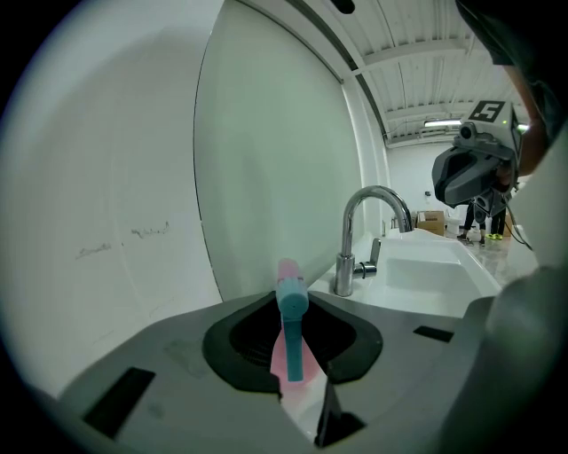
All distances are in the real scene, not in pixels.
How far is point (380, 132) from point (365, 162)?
7.749ft

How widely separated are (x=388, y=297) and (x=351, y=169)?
1.070 meters

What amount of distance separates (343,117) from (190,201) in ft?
4.971

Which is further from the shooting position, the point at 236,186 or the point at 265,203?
the point at 265,203

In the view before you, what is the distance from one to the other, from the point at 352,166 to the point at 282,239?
108.5 centimetres

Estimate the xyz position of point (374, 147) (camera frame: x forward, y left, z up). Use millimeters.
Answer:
(1226, -1026, 917)

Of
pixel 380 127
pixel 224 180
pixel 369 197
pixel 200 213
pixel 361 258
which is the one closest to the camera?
pixel 369 197

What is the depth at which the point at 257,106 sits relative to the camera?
38.3cm

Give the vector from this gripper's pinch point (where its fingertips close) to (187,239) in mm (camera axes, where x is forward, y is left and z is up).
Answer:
(157, 230, 26)

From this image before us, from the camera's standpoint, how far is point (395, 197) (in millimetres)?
174

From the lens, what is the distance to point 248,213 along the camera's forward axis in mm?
384

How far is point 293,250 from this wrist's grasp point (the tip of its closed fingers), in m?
0.419

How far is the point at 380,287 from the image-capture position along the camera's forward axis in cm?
43.8

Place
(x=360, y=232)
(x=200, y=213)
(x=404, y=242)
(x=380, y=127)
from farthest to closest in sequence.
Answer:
(x=380, y=127) > (x=360, y=232) > (x=404, y=242) > (x=200, y=213)

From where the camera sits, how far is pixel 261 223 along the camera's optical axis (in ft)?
1.367

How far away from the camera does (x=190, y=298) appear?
0.262m

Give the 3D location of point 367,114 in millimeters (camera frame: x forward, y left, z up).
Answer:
(1709, -1455, 1990)

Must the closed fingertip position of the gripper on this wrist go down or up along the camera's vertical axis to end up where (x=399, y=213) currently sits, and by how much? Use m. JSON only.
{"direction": "up", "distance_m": 0.076}

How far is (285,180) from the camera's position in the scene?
491 mm

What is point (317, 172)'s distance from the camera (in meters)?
0.661

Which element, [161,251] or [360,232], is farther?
[360,232]

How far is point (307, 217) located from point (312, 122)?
1.839ft

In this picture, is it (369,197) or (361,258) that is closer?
(369,197)

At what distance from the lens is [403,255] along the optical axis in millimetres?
463

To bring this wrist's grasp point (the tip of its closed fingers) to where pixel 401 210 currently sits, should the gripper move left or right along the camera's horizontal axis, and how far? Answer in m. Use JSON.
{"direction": "right", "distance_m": 0.170}

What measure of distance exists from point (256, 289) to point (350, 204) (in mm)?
366

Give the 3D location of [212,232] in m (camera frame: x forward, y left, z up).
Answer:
(0.310, 0.180, -0.013)
